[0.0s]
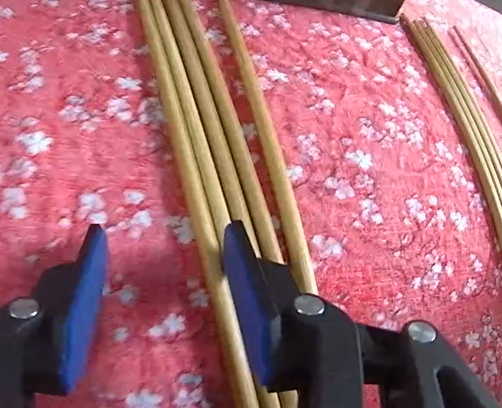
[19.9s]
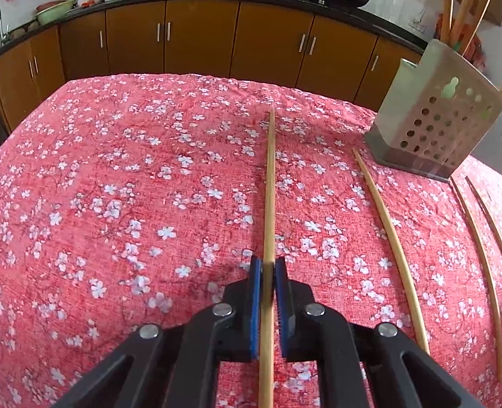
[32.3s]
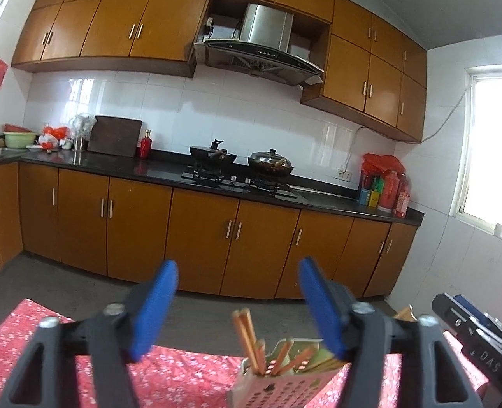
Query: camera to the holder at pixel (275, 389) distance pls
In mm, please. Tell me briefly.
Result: Approximately 248 mm.
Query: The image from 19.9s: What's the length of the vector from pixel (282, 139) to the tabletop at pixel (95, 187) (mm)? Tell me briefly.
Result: ~167 mm
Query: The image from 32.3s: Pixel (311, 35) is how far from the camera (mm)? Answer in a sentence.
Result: It's about 1628 mm away.
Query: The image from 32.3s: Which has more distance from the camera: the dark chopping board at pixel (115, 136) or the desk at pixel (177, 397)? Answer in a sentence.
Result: The dark chopping board is further away.
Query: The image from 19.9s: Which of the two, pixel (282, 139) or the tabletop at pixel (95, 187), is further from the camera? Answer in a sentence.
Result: It would be pixel (282, 139).
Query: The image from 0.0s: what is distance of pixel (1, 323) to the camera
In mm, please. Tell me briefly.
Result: 66 mm or so.
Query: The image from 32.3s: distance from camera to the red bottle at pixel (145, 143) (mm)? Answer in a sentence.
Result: It's 1627 mm away.
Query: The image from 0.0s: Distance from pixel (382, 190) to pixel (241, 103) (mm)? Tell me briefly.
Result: Best guess: 81 mm.
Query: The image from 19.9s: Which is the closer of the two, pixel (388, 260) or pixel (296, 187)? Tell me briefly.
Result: pixel (388, 260)
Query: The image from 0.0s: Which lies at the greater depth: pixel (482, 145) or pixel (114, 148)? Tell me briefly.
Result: Pixel (482, 145), I'd say.
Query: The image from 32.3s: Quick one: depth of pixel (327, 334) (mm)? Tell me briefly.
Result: Maybe 80 mm.
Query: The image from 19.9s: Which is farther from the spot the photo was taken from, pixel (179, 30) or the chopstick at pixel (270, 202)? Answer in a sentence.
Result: The more distant is pixel (179, 30).
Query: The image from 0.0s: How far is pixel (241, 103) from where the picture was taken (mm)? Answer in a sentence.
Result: The camera is 182 mm from pixel (241, 103).
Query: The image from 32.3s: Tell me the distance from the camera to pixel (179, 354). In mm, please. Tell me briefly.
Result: Roughly 373 mm.
